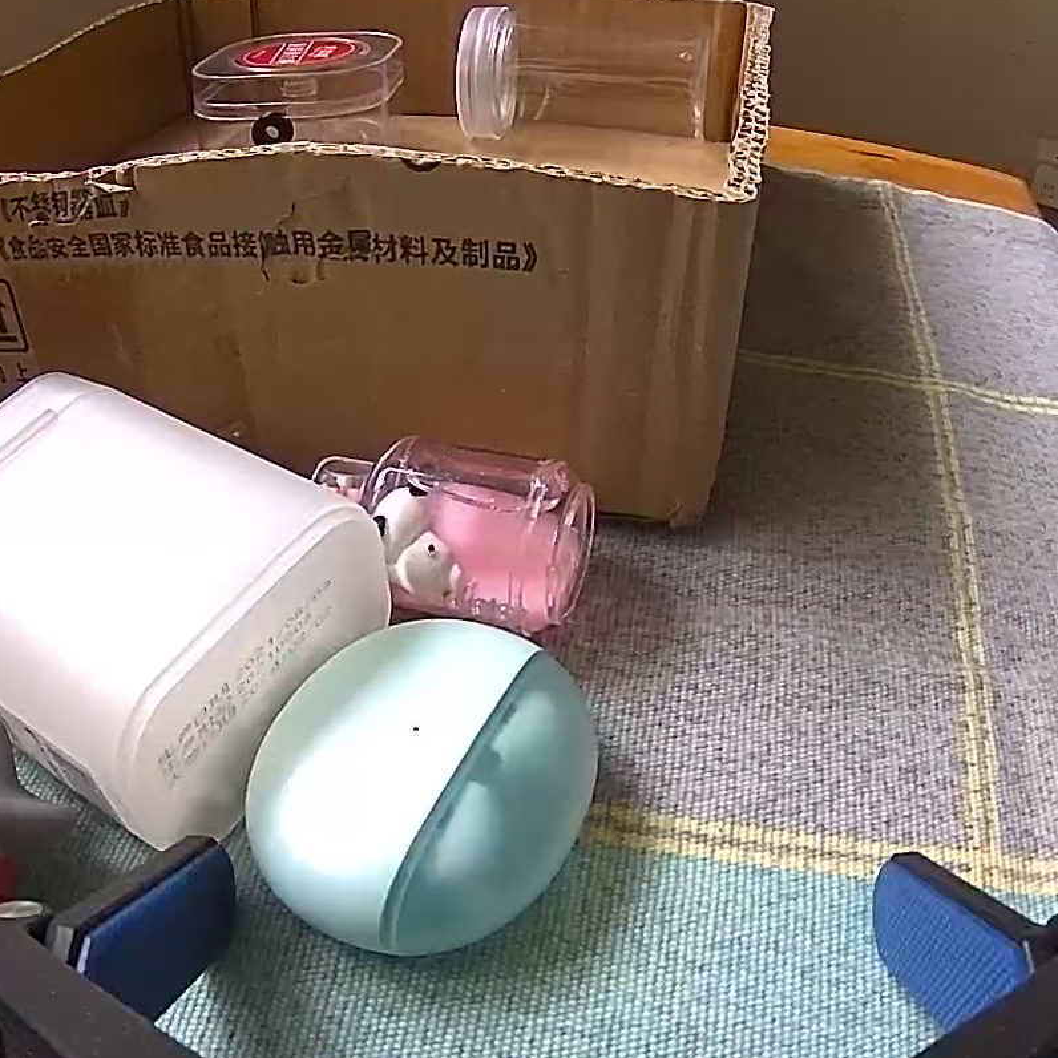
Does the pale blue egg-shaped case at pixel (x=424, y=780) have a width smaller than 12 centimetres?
Yes

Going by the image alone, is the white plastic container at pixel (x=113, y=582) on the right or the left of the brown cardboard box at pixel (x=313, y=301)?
Left

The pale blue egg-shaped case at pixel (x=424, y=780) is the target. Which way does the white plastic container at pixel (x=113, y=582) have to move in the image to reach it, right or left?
Right

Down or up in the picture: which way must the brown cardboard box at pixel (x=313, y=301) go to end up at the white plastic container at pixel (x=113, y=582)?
Down

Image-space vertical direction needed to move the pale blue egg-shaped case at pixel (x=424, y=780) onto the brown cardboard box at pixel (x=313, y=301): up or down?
Up

